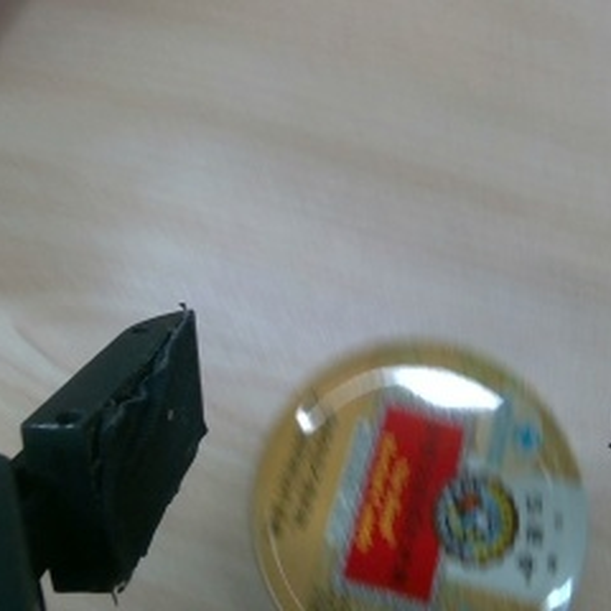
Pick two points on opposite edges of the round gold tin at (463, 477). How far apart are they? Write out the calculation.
Real span ≈ 6.6 cm
Edge pixels: (258, 477), (579, 477)
Span in the image = 579 - 258 = 321 px
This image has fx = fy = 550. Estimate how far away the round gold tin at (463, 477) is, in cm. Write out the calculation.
Depth = focal length * real span / span in the image = 550 * 6.6 / 321 = 11.3 cm
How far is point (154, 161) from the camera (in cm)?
16.0
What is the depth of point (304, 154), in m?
0.16
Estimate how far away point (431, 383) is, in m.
0.12
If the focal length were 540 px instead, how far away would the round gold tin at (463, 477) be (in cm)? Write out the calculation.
Depth = focal length * real span / span in the image = 540 * 6.6 / 321 = 11.1 cm
